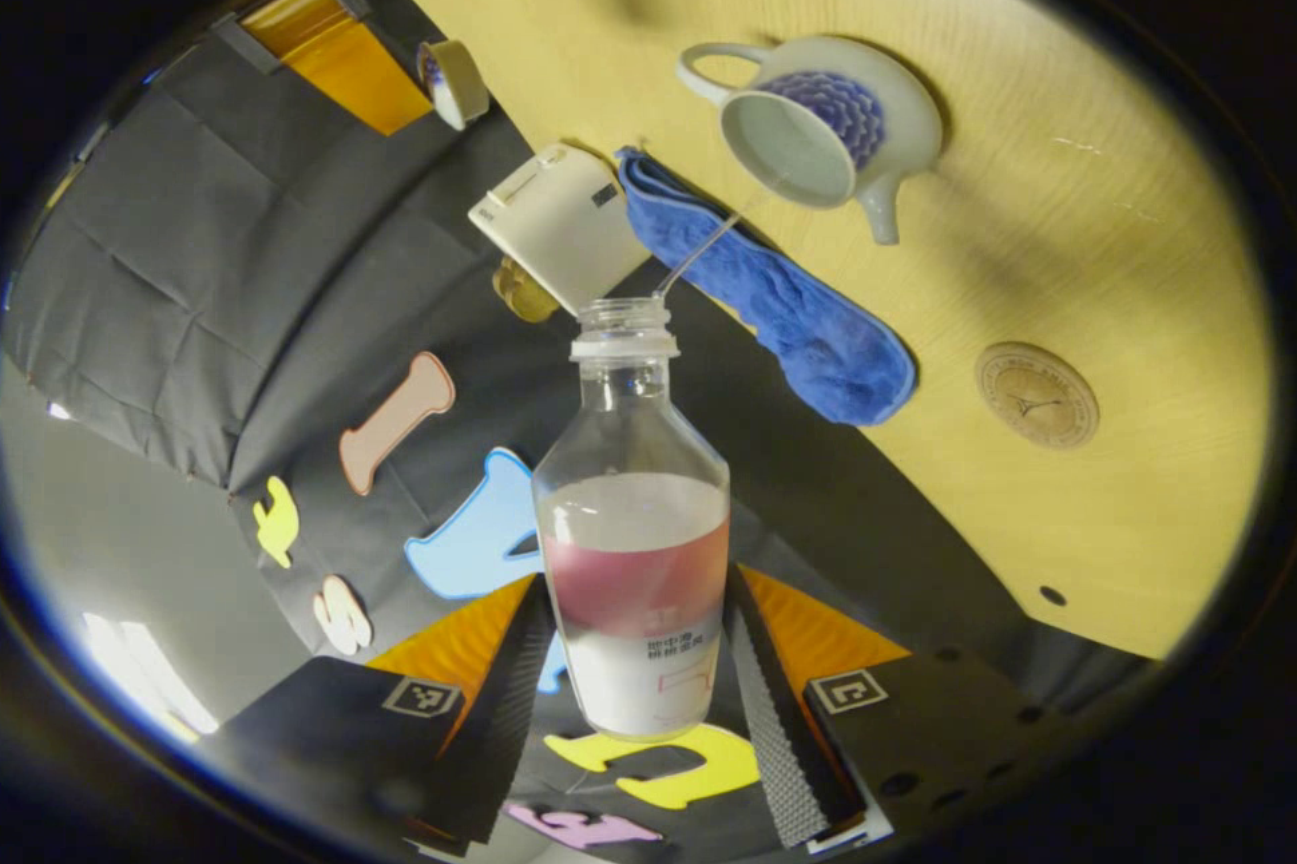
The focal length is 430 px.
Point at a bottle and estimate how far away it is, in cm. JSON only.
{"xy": [630, 478], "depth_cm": 10.9}
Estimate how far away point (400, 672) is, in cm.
7.2
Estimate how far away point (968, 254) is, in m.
0.153
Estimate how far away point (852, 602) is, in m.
0.434
